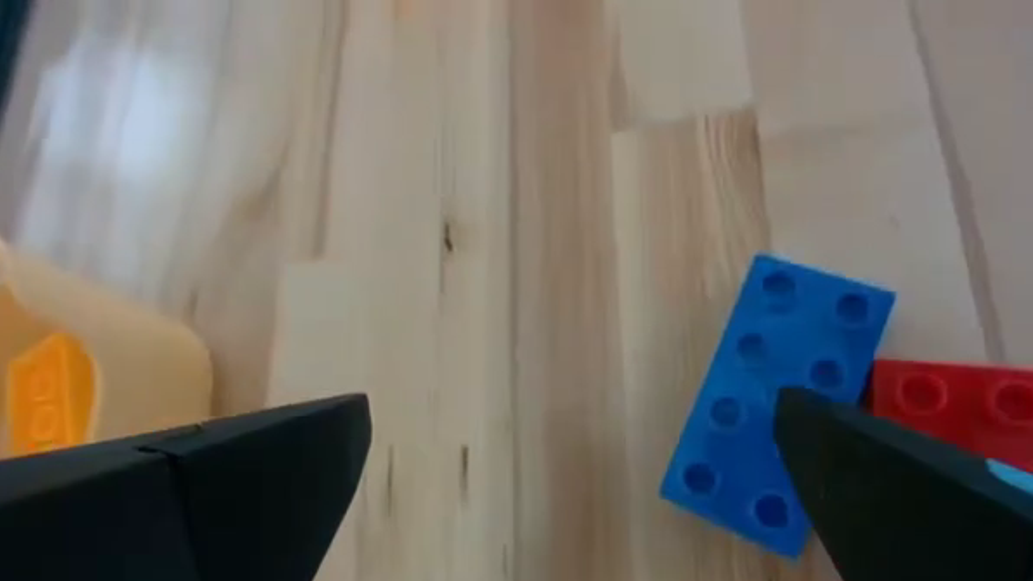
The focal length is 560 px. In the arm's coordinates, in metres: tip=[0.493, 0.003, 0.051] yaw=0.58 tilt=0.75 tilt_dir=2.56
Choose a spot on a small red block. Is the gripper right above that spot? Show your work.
Small red block: pixel (981, 406)
Going straight down, the gripper lands at: (620, 441)
Offset right in the image ≈ 0.080 m
Offset up in the image ≈ 0.003 m
Image right, in the arm's axes = (cos(yaw), sin(yaw)) = (cos(0.58), sin(0.58)) = (0.836, 0.548)
Image up, in the arm's axes = (-sin(yaw), cos(yaw)) = (-0.548, 0.836)
Move = offset right · image right + offset up · image up = 0.080 · (0.836, 0.548) + 0.003 · (-0.548, 0.836) = (0.065, 0.046) m
New position = tip + move = (0.493, 0.003) + (0.065, 0.046) = (0.558, 0.049) m
Length of the move = √(0.065² + 0.046²) = 0.080 m
Lined up (within 0.02 m)? 0.080 ≥ 0.02, so no
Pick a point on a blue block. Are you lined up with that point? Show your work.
Blue block: pixel (803, 330)
Going straight down, the gripper lands at: (620, 441)
Offset right in the image ≈ 0.048 m
Offset up in the image ≈ 0.021 m
Image right, in the arm's axes = (cos(yaw), sin(yaw)) = (cos(0.58), sin(0.58)) = (0.836, 0.548)
Image up, in the arm's axes = (-sin(yaw), cos(yaw)) = (-0.548, 0.836)
Move = offset right · image right + offset up · image up = 0.048 · (0.836, 0.548) + 0.021 · (-0.548, 0.836) = (0.029, 0.044) m
New position = tip + move = (0.493, 0.003) + (0.029, 0.044) = (0.522, 0.047) m
Length of the move = √(0.029² + 0.044²) = 0.053 m
Lined up (within 0.02 m)? 0.053 ≥ 0.02, so no
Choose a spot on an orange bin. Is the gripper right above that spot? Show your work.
Orange bin: pixel (106, 347)
Going straight down, the gripper lands at: (620, 441)
Offset right in the image ≈ -0.141 m
Offset up in the image ≈ 0.026 m
Image right, in the arm's axes = (cos(yaw), sin(yaw)) = (cos(0.58), sin(0.58)) = (0.836, 0.548)
Image up, in the arm's axes = (-sin(yaw), cos(yaw)) = (-0.548, 0.836)
Move = offset right · image right + offset up · image up = -0.141 · (0.836, 0.548) + 0.026 · (-0.548, 0.836) = (-0.132, -0.056) m
New position = tip + move = (0.493, 0.003) + (-0.132, -0.056) = (0.361, -0.053) m
Length of the move = √((-0.132)² + (-0.056)²) = 0.143 m
Lined up (within 0.02 m)? 0.143 ≥ 0.02, so no
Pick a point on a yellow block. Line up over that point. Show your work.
Yellow block: pixel (52, 366)
Going straight down, the gripper lands at: (620, 441)
Offset right in the image ≈ -0.208 m
Offset up in the image ≈ 0.032 m
Image right, in the arm's axes = (cos(yaw), sin(yaw)) = (cos(0.58), sin(0.58)) = (0.836, 0.548)
Image up, in the arm's axes = (-sin(yaw), cos(yaw)) = (-0.548, 0.836)
Move = offset right · image right + offset up · image up = -0.208 · (0.836, 0.548) + 0.032 · (-0.548, 0.836) = (-0.191, -0.087) m
New position = tip + move = (0.493, 0.003) + (-0.191, -0.087) = (0.302, -0.084) m
Length of the move = √((-0.191)² + (-0.087)²) = 0.210 m
Lined up already (within 0.02 m)? 0.210 ≥ 0.02, so no
